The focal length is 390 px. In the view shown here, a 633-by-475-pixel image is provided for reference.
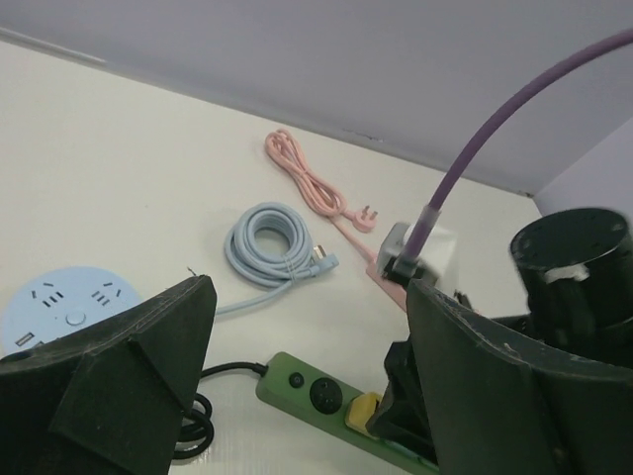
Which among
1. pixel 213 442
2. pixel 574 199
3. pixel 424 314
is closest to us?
pixel 424 314

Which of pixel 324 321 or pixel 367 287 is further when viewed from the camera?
pixel 367 287

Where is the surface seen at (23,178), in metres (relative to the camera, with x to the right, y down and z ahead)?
(-0.336, -0.071, 0.432)

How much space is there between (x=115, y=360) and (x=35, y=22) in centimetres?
70.0

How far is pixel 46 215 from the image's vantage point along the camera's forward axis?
418 millimetres

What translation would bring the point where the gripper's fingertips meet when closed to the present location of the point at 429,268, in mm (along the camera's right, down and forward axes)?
(72, 1, 89)

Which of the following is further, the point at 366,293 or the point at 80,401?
the point at 366,293

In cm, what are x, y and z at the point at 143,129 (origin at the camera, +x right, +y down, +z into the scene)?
(-25.4, -16.1, 55.1)

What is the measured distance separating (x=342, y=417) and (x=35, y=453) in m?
0.367

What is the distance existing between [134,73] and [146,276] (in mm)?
386

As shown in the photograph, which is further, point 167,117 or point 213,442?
point 167,117

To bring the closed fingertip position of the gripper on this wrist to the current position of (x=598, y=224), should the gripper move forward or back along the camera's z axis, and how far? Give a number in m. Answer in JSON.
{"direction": "forward", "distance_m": 0.042}

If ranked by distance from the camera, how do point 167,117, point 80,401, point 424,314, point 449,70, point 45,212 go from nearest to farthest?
point 80,401
point 424,314
point 45,212
point 167,117
point 449,70

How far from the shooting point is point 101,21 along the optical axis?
1.856 ft

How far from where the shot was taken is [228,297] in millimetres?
450

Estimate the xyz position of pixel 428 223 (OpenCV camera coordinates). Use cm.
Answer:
(6.6, -1.1, 23.8)

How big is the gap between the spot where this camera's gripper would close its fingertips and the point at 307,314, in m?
0.340

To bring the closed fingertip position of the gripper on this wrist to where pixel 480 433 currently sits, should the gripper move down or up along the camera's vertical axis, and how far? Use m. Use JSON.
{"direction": "down", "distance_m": 0.023}

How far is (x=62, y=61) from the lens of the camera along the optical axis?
564 mm

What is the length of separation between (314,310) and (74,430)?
0.426 metres

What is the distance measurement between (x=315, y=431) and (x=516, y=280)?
1.611 feet

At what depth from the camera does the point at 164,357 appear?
10.3cm

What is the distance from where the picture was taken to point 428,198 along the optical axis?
0.747m

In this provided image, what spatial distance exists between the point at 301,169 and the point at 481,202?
432 mm

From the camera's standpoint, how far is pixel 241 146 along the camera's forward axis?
24.16 inches

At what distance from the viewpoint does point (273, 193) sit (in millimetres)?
582

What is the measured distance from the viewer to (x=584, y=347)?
20.2 centimetres
